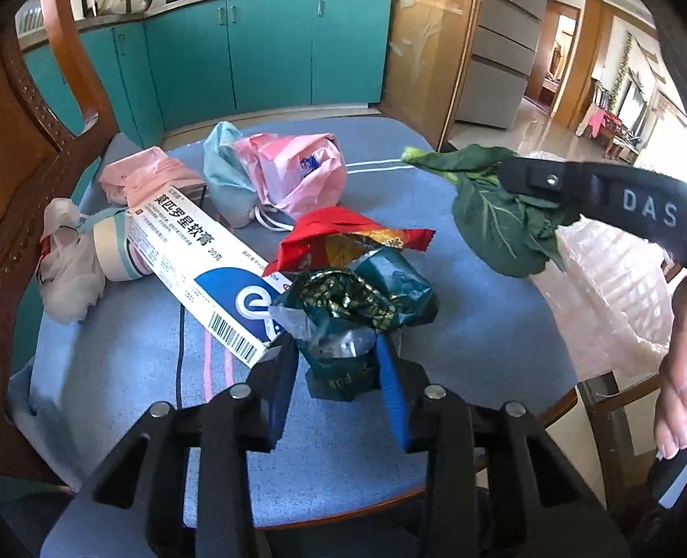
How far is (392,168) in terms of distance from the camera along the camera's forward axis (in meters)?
0.262

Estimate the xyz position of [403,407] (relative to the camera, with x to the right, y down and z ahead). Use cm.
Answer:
(1.8, 3.8, 7.3)

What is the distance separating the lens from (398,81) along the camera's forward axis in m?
1.178

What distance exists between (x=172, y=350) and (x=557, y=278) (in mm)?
280

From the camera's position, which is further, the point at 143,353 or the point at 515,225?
the point at 143,353

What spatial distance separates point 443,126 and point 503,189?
3.633 feet

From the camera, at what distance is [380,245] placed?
0.459ft

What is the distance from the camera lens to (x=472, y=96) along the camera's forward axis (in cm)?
129.2

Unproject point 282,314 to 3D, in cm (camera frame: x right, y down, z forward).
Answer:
(-2.7, 1.6, 12.0)

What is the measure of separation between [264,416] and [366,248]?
0.325ft

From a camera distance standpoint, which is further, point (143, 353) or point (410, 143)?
point (410, 143)

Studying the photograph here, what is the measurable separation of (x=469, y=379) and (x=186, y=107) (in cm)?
162.7

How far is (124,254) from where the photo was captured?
0.147 m

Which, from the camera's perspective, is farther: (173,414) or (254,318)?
(254,318)

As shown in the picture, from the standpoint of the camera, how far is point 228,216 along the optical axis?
200mm

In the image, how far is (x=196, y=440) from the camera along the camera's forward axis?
0.207 feet

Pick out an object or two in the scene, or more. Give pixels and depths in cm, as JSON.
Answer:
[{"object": "white box", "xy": [200, 271], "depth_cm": 13.9}, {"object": "dark green wrapper", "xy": [351, 316], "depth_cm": 11.8}, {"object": "blue cloth", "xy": [458, 342], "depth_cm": 15.8}]

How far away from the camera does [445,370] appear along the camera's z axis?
14.8 centimetres
